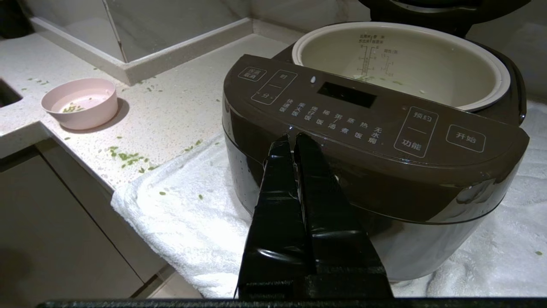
**Question:** Without touching the camera, which way should the rice cooker be moved sideways so that it's centred horizontally in the frame? Format: JSON
**Answer:** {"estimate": "left"}

**Question:** What depth direction, closer to the camera or farther from it, takes the rice cooker to the bowl located at (x=74, y=104)? Format: JSON
**Answer:** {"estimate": "farther"}

**Question:** Based on the photo, is the bowl located at (x=74, y=104) too wide to grip with fingers that open to 25cm? Format: JSON
**Answer:** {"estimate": false}

